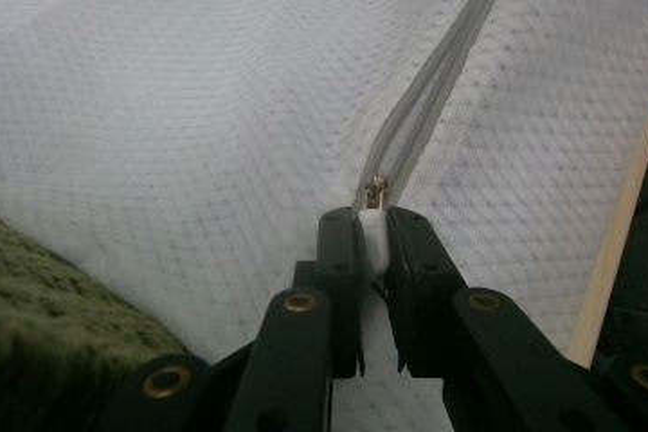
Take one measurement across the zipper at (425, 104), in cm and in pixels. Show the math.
Actual size ≈ 1.3 cm
Opposite edges: (405, 94), (439, 111)
Size in pixels = √((439 − 405)² + (111 − 94)²) = 38 px
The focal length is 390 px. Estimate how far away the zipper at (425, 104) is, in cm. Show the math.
Distance from the camera = focal length × actual size ÷ size in pixels = 390 × 1.3 ÷ 38 = 13.3 cm
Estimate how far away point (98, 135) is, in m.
0.173
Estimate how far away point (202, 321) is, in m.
0.112
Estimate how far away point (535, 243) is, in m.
0.116
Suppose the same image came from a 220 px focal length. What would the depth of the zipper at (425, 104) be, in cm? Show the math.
Distance from the camera = focal length × actual size ÷ size in pixels = 220 × 1.3 ÷ 38 = 7.5 cm
